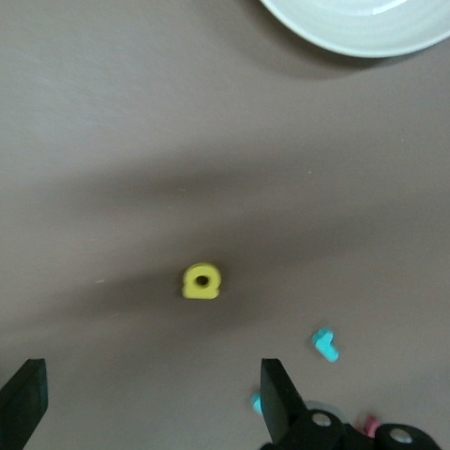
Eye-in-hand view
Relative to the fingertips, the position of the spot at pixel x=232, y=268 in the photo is higher.
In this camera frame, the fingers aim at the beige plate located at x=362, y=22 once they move up.
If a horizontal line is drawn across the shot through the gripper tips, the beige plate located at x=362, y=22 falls above it.
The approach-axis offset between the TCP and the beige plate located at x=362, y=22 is 0.078 m.
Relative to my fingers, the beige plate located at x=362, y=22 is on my right.
